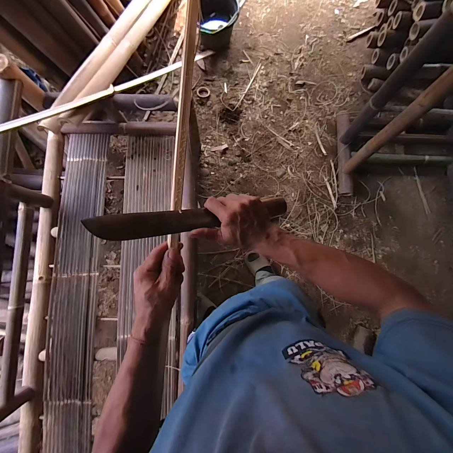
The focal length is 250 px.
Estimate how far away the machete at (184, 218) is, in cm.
41.6
